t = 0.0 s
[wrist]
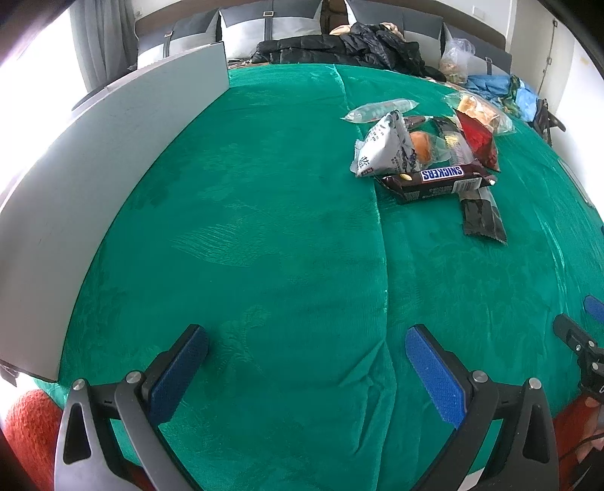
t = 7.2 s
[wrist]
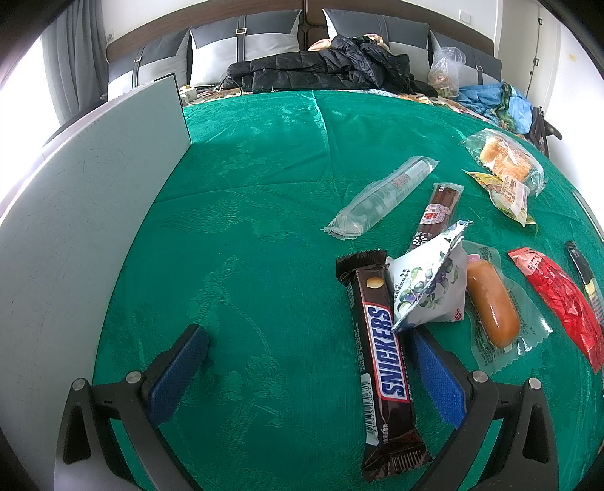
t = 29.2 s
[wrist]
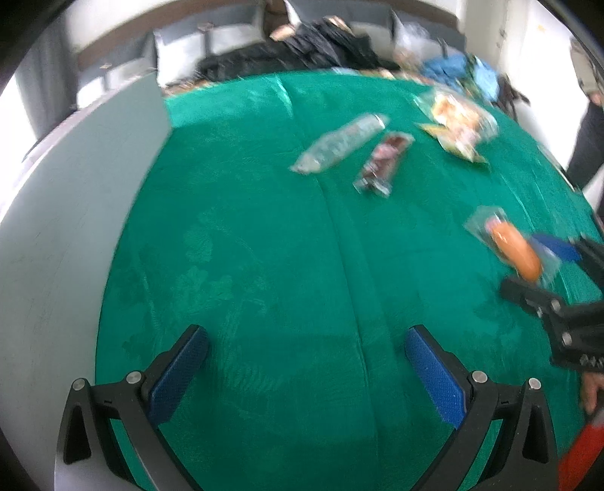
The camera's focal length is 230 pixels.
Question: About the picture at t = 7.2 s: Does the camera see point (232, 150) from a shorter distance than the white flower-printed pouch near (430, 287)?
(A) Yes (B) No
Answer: B

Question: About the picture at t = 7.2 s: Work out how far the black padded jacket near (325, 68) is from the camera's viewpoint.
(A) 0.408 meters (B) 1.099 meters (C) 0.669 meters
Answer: C

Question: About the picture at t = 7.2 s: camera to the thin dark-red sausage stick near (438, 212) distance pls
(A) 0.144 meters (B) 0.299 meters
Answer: A

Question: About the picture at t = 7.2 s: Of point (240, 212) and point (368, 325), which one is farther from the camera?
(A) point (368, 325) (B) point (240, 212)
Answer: B

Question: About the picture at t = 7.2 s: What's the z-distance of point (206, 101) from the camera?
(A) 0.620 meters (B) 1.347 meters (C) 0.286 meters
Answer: A

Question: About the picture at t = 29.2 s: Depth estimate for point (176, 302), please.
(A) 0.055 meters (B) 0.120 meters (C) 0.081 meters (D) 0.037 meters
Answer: B

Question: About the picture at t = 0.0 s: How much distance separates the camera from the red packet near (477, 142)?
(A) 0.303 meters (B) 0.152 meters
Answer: B

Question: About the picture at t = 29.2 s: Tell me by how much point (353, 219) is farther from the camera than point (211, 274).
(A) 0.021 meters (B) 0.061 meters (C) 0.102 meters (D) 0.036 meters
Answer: A

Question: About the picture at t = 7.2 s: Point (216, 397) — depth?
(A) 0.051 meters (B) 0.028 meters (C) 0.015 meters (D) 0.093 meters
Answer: D

